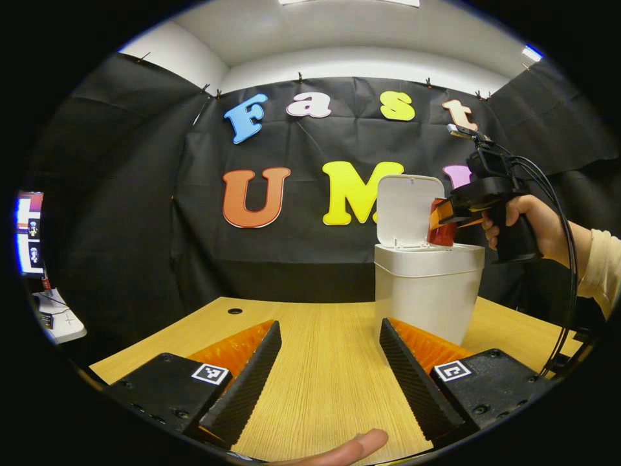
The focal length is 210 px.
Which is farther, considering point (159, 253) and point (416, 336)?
point (159, 253)

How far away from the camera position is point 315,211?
0.803 m

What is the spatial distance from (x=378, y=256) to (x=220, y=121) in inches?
40.65

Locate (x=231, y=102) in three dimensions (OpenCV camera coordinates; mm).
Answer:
(-450, -801, 857)

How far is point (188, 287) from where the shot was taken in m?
0.773

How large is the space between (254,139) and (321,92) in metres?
0.461

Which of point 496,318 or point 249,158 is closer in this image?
point 496,318

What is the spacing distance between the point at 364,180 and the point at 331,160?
0.170m

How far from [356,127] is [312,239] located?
2.000ft

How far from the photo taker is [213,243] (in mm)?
788

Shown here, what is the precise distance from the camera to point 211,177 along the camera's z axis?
2.671 feet

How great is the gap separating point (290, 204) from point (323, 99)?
0.646 m

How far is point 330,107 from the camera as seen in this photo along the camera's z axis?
83.3 centimetres

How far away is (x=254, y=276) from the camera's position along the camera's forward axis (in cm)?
78.2

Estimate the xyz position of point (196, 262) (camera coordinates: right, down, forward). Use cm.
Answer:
(-49.3, 13.9, 79.1)

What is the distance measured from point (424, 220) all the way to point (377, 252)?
0.163m

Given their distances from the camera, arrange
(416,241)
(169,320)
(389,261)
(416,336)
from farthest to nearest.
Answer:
(169,320) > (416,241) > (389,261) > (416,336)

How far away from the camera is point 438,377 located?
0.055 meters

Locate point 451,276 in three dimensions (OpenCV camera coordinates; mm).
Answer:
(226, 80, 270)

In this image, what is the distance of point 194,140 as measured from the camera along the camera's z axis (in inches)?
31.75

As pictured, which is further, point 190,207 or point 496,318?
point 190,207

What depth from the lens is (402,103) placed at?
789mm

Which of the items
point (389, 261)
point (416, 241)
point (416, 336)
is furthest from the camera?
point (416, 241)
